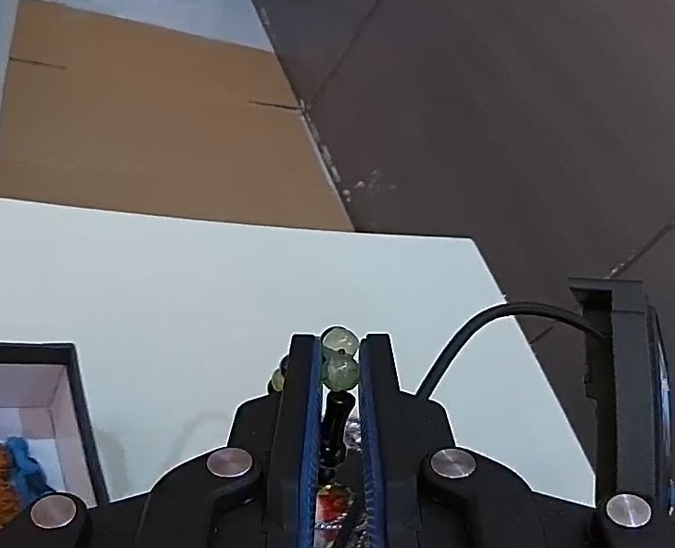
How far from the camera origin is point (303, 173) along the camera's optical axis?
1.151 meters

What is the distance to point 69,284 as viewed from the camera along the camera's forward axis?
259 millimetres

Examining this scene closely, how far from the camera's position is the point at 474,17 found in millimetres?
880

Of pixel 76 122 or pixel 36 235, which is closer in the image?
pixel 36 235

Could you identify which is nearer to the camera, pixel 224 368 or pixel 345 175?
pixel 224 368

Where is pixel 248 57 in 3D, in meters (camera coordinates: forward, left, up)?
(1.309, 0.220, 0.522)

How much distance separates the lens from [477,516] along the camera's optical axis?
6.9 cm

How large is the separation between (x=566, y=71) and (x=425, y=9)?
1.131 feet

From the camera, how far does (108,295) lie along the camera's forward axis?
0.883ft

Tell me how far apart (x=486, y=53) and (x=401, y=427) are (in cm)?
89.0

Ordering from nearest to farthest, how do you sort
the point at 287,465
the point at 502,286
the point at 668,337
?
the point at 287,465 → the point at 668,337 → the point at 502,286

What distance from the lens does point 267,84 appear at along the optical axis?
4.185 feet

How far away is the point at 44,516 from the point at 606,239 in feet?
2.489

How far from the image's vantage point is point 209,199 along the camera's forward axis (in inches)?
38.16

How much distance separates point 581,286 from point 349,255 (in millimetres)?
202

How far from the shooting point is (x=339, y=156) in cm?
116.9

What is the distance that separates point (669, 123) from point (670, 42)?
0.112 m

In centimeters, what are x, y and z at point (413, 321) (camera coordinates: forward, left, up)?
(37.5, -5.0, -3.2)

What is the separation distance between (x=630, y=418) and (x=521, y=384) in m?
0.230

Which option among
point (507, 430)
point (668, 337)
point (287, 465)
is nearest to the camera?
point (287, 465)

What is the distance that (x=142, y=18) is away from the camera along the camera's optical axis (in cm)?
119.0

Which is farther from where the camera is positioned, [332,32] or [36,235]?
[332,32]

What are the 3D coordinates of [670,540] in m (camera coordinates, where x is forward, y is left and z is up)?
(0.060, -0.043, -0.036)
